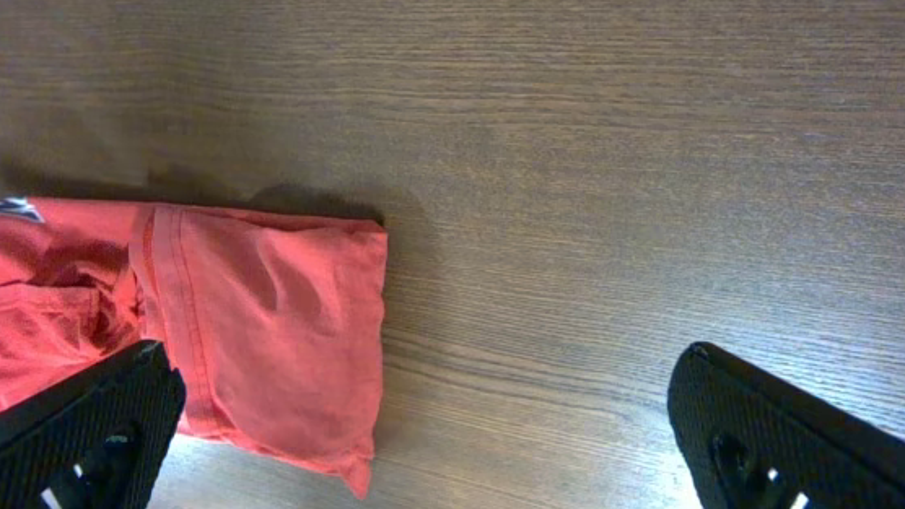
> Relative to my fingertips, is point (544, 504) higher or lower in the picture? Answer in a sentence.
In the picture, point (544, 504) appears lower than the fingertips.
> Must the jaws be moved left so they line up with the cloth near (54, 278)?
yes
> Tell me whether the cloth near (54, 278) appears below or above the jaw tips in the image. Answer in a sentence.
In the image, the cloth near (54, 278) is above the jaw tips.
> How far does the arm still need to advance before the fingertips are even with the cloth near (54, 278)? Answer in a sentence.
Counting only the direction the gripper points, the cloth near (54, 278) is ahead of the jaw tips by 26.6 centimeters.
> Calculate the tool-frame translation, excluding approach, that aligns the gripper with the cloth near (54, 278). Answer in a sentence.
The sideways and vertical offset from the gripper's axis to the cloth near (54, 278) is 28.0 centimeters left and 13.5 centimeters down.
